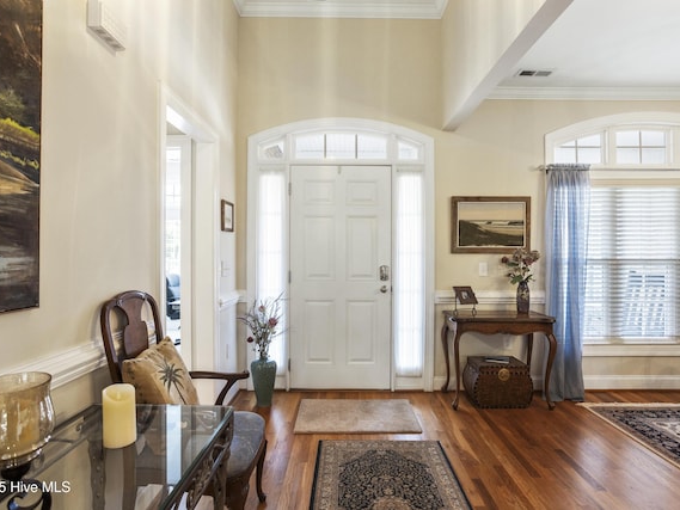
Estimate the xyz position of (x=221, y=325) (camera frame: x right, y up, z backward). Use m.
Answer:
(-0.98, -0.59, -3.27)

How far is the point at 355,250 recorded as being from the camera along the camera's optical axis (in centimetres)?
380

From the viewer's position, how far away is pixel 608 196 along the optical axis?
12.5 feet

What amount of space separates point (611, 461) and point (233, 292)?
3145 mm

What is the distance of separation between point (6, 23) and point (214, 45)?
2.14 meters

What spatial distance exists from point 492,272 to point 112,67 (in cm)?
336

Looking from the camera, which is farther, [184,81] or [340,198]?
[340,198]

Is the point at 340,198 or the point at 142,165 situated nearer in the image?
the point at 142,165

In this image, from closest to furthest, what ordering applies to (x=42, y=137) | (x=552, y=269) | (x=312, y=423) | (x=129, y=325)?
(x=42, y=137), (x=129, y=325), (x=312, y=423), (x=552, y=269)

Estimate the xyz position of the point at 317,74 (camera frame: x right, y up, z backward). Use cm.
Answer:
(-22, 174, -378)

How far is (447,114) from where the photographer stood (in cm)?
357

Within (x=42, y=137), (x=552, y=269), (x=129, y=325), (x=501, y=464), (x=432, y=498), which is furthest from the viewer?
(x=552, y=269)

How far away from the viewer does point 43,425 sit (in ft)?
3.38

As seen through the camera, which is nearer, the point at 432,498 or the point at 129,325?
the point at 129,325

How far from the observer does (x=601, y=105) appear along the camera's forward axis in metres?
3.84

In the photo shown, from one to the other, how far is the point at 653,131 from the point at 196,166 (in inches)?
172

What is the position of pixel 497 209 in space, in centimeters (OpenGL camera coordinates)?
(154, 44, -379)

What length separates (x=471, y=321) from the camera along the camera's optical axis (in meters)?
3.36

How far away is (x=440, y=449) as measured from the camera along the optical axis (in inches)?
104

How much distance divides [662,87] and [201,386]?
505 centimetres

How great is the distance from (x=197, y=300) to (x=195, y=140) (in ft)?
4.10

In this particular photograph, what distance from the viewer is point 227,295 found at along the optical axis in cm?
345

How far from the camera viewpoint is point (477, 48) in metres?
2.71
